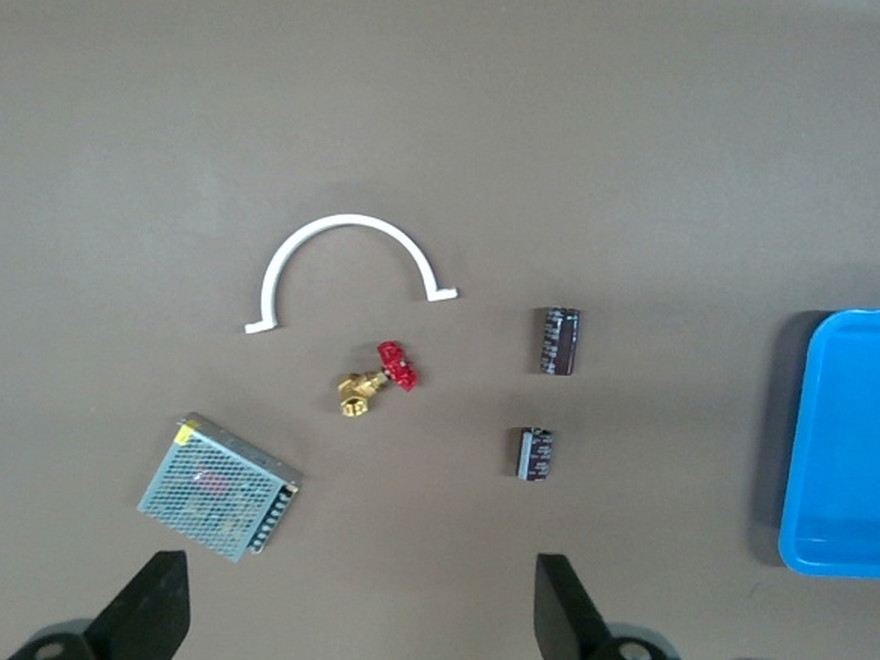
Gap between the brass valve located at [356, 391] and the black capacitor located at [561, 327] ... 5 inches
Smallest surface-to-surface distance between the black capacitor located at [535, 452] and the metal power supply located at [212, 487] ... 8 inches
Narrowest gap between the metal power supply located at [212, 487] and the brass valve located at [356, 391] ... 3 inches
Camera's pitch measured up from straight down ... 7°
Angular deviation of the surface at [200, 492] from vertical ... 85°
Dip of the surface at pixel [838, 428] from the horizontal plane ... 0°
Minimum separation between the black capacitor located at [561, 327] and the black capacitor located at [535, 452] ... 2 inches
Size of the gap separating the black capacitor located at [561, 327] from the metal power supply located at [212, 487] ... 10 inches
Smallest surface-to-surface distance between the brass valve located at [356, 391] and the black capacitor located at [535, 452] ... 4 inches
